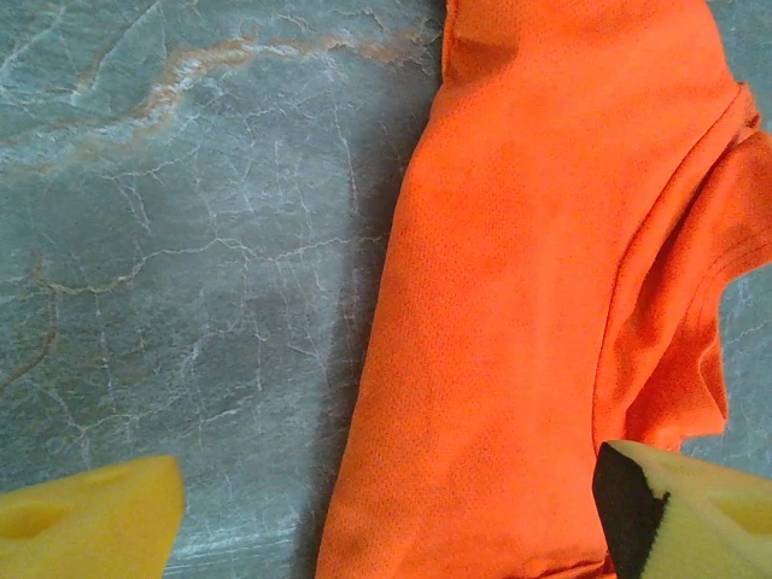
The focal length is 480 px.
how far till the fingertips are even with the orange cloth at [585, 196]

100 millimetres

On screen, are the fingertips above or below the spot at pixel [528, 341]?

below

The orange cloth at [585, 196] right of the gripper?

yes

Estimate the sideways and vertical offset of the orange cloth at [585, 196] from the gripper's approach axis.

right 71 millimetres and up 29 millimetres

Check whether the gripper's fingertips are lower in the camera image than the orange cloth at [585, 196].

yes

